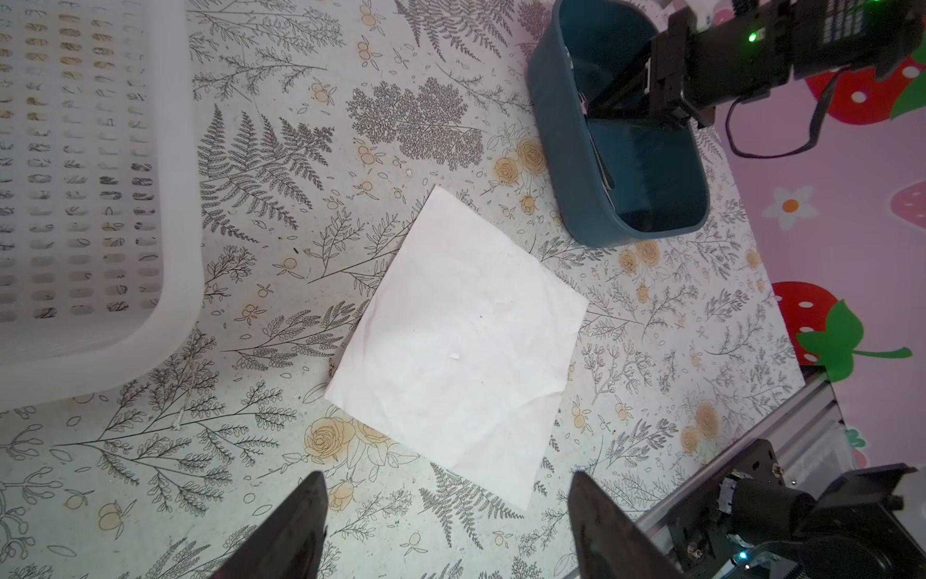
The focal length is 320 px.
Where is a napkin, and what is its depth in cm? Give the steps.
Position in the image: (461, 340)
Edges: (420, 455), (531, 255)
Apparent size = sqrt((531 - 420)**2 + (455 - 255)**2) = 229 px
Physical size ~ 20.0 cm
Depth = focal length * physical size / apparent size = 320 * 20.0 / 229 = 27.9 cm
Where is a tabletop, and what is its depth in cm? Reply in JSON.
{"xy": [300, 150], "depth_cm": 26.0}
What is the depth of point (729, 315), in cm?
43.6
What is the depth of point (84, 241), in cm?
19.7
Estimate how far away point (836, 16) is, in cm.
21.4
